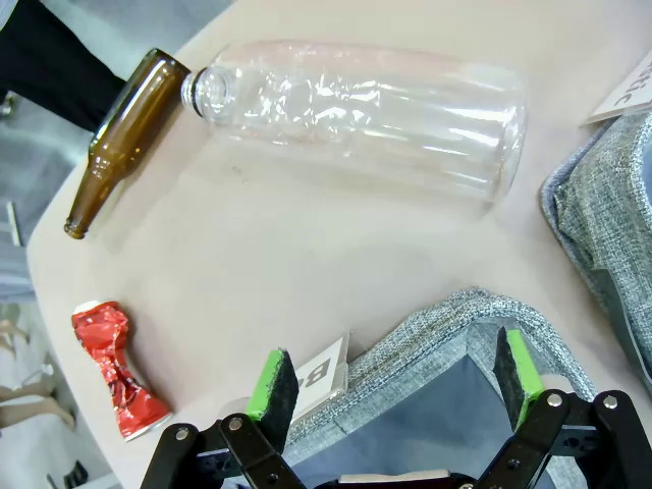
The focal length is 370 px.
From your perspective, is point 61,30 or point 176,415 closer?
point 176,415

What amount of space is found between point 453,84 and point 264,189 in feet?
0.519

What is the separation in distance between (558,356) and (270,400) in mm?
123

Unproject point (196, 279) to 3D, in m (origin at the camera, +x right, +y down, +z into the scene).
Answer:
(-0.104, 0.024, 0.283)

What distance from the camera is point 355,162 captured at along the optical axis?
25.3cm

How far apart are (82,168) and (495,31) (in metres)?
0.428

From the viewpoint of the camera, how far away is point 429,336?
15.6cm

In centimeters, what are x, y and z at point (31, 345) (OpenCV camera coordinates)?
(-165.6, 53.9, 155.3)

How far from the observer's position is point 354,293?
24.7 centimetres

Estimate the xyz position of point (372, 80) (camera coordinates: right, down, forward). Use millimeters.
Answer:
(25, -89, 180)

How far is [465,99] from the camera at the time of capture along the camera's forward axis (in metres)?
0.163

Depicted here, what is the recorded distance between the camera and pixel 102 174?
11.24 inches

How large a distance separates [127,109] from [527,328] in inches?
12.63

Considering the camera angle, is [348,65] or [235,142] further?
[235,142]

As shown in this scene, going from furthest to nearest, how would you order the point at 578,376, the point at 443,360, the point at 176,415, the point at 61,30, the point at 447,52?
the point at 61,30, the point at 176,415, the point at 447,52, the point at 443,360, the point at 578,376

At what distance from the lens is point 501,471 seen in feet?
0.208

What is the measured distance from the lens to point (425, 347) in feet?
0.510

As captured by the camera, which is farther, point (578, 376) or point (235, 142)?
point (235, 142)

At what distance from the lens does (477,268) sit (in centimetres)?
22.5

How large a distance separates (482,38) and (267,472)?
30.0 cm

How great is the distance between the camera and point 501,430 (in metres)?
0.203

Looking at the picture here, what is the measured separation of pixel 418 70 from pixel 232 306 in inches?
8.06

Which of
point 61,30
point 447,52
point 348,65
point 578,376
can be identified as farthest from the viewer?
point 61,30
